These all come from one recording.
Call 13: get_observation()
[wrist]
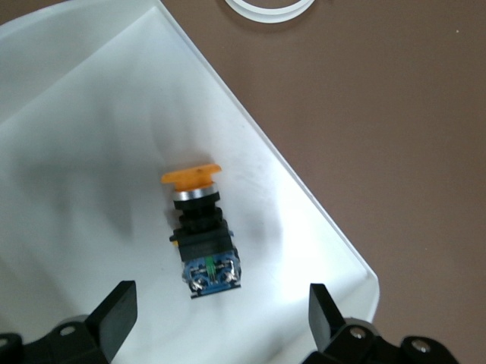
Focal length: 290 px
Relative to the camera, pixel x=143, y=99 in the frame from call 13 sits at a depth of 7.9 inches.
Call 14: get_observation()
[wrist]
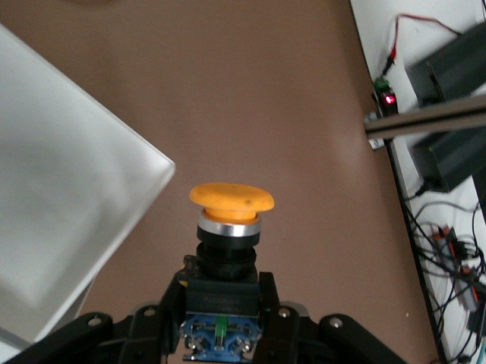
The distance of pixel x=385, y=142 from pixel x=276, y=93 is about 10.4 inches.
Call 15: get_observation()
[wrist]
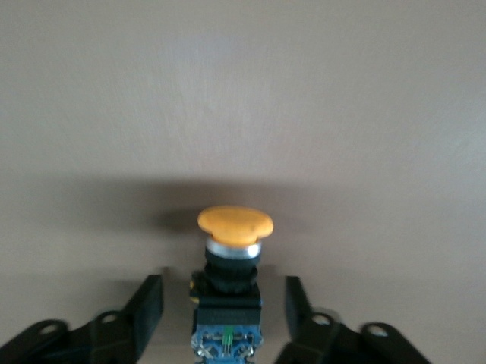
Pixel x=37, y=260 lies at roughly 6.2 inches from the camera.
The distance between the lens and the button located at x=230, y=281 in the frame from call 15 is 5.6 inches.
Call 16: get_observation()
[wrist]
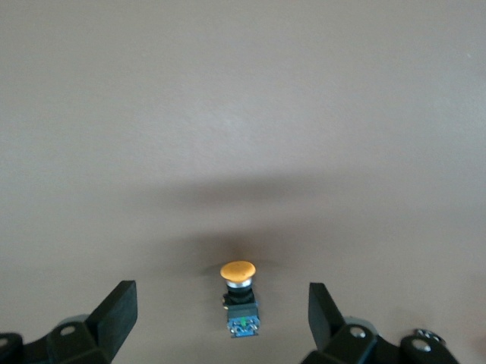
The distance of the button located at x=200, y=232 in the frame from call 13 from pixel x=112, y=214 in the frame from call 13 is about 2.6 inches.
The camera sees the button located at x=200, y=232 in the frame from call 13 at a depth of 7.4 inches.
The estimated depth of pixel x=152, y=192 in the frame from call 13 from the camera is 8.1 inches.
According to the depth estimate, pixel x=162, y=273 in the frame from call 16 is 13.7 inches from the camera.
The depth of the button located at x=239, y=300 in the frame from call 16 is 12.8 inches.
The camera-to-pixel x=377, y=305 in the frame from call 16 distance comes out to 14.2 inches.
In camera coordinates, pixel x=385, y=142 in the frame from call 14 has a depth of 24.6 inches.
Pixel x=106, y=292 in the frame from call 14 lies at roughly 19.1 inches from the camera.
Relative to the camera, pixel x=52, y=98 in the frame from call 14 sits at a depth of 11.2 inches.
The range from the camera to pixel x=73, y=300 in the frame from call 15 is 6.4 inches.
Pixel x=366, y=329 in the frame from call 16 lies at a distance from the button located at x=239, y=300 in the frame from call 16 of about 9.4 inches.
